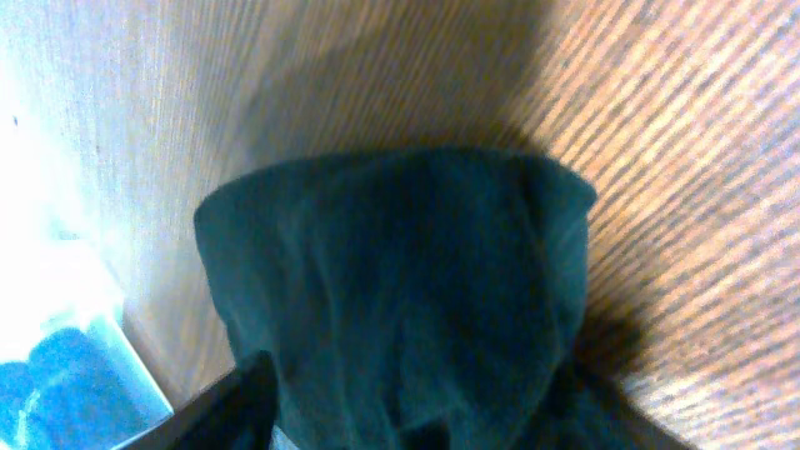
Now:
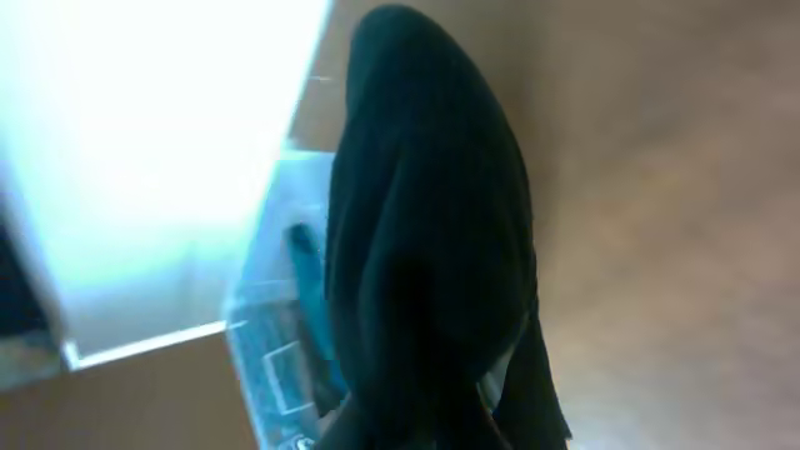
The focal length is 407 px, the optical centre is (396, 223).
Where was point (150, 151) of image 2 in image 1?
out of view
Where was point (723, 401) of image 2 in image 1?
out of view
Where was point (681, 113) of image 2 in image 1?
[246, 124]
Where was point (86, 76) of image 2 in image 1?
out of view
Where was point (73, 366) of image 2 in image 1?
out of view
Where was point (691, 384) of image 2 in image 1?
out of view
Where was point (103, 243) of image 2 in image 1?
out of view
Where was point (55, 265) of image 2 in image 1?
out of view
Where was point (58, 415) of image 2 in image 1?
out of view
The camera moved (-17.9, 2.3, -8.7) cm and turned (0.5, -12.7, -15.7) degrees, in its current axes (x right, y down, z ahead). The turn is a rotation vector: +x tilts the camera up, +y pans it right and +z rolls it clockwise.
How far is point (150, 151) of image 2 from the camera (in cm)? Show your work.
Same point in image 1: out of view, so can't triangulate
Estimated depth ~ 61.7 cm
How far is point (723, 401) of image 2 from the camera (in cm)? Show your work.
Same point in image 1: out of view, so can't triangulate
Estimated depth ~ 23.7 cm
